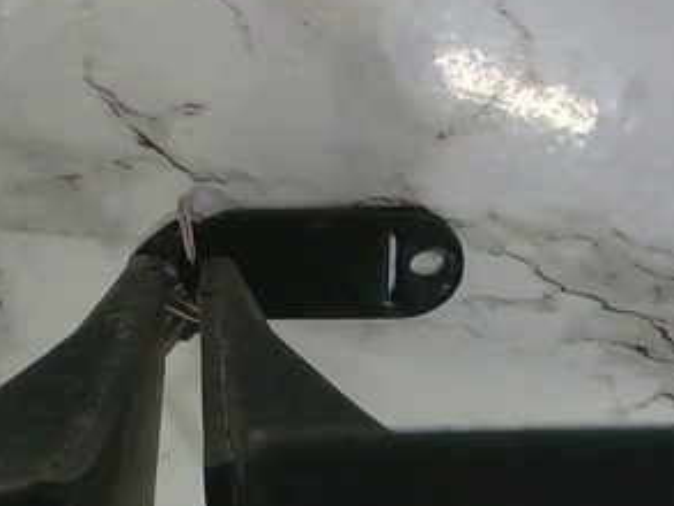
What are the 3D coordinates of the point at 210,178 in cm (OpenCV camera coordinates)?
(-2.1, -1.3, 15.2)

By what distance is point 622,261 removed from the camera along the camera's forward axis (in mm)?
160

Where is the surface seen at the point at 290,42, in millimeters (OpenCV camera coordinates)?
(-7, -32, 137)

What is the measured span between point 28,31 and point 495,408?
0.110m

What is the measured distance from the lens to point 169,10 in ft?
0.441

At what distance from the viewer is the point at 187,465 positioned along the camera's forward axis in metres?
0.191

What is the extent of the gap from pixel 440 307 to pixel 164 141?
0.188ft

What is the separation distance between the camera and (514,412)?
0.590 feet

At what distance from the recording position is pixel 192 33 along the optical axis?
137mm

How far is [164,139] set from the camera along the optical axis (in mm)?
147

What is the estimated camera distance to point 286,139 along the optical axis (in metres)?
0.147

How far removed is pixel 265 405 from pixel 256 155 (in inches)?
2.75

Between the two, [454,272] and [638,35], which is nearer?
[638,35]

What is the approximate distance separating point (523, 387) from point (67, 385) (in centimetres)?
10.6

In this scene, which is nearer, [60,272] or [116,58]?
[116,58]

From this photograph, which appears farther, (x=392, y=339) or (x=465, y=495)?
(x=392, y=339)

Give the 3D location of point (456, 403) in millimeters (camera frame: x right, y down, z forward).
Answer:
(22, 28, 179)

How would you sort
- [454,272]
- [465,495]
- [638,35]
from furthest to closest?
1. [454,272]
2. [638,35]
3. [465,495]

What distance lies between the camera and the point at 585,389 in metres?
0.176

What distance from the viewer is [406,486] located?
0.033 m

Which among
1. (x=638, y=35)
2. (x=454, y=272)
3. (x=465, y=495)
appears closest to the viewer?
(x=465, y=495)

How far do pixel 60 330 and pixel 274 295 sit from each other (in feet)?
0.144
